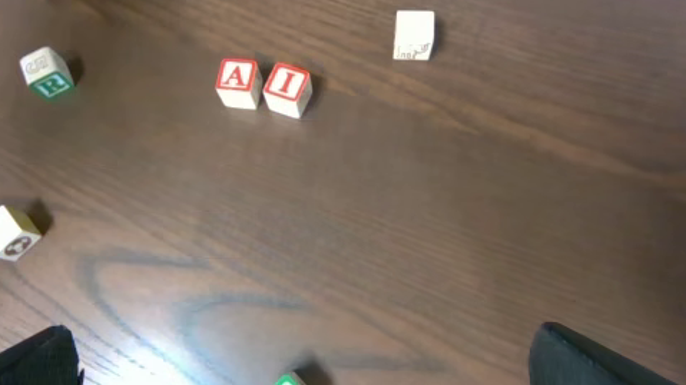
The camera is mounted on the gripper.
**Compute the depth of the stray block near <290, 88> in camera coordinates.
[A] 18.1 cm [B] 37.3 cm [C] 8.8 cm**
B

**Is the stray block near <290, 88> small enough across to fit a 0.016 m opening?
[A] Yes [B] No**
B

